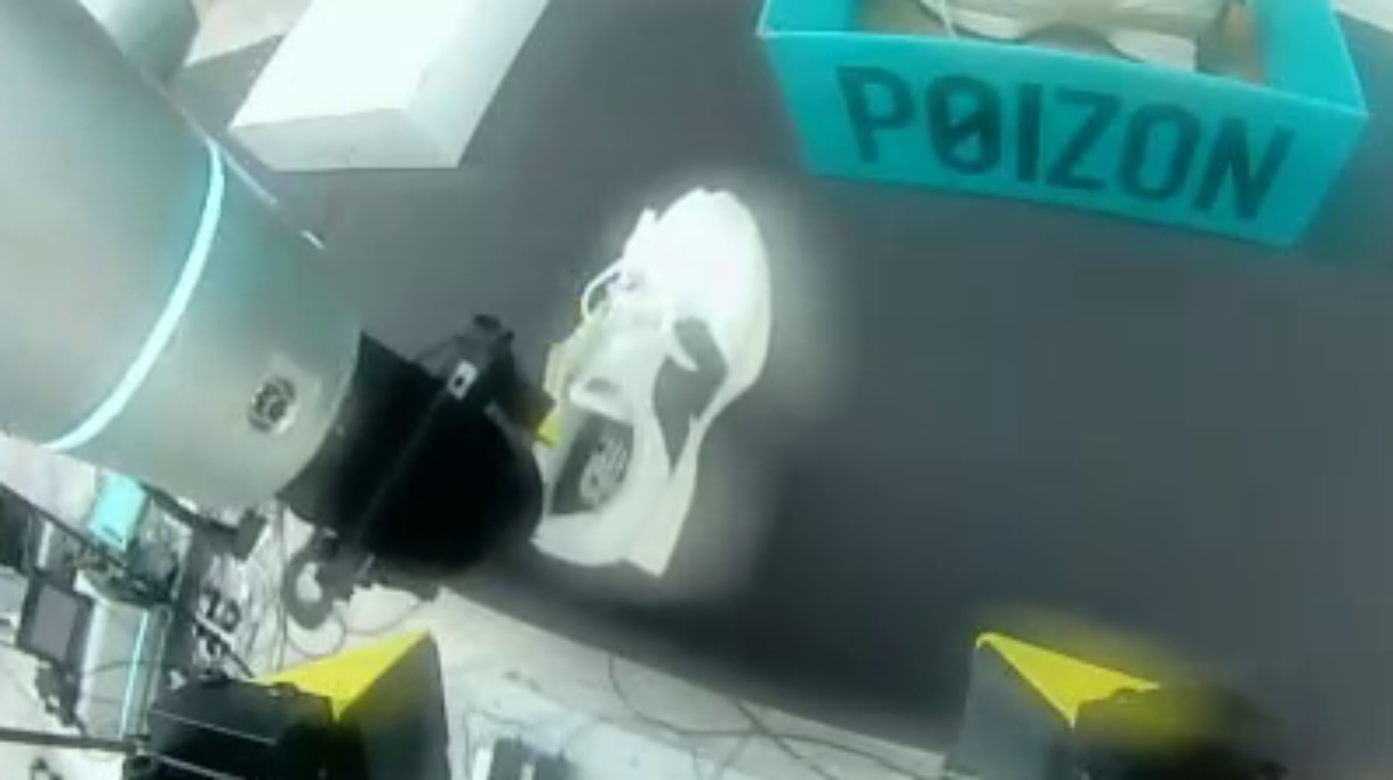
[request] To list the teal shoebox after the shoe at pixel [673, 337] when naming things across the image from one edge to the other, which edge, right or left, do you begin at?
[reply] left
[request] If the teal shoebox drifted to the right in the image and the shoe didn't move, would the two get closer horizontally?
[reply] no
